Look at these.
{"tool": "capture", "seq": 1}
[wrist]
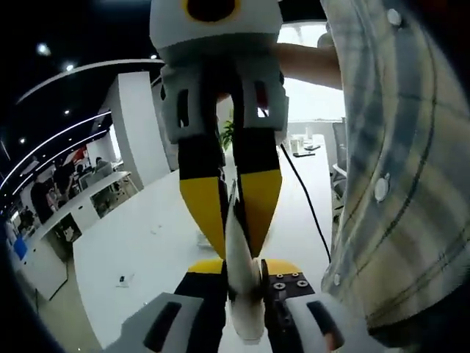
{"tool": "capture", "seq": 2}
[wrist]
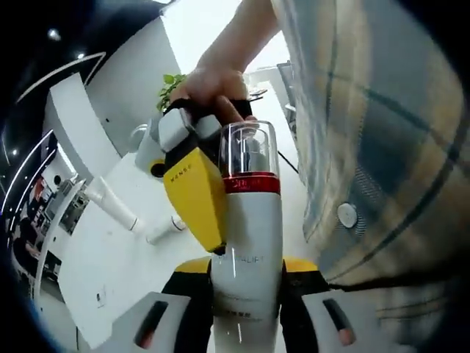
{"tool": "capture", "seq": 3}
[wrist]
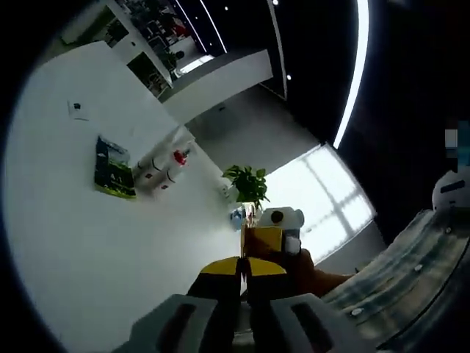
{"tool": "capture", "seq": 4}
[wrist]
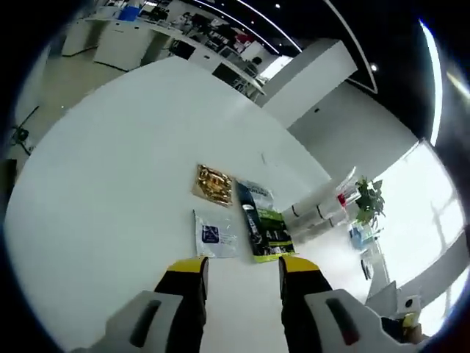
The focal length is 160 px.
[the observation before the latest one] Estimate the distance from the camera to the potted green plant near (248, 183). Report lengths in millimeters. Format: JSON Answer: {"value_mm": 1129}
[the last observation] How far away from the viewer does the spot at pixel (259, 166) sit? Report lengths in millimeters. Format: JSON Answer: {"value_mm": 384}
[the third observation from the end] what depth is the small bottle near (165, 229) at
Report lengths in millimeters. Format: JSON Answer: {"value_mm": 288}
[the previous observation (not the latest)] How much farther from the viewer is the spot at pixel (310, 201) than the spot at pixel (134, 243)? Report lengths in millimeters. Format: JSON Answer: {"value_mm": 2146}
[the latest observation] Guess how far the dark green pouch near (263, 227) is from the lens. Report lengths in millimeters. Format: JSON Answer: {"value_mm": 253}
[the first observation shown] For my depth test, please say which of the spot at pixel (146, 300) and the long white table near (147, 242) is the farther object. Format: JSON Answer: {"value": "long white table near (147, 242)"}
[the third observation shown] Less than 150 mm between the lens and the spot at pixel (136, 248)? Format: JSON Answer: {"value": false}
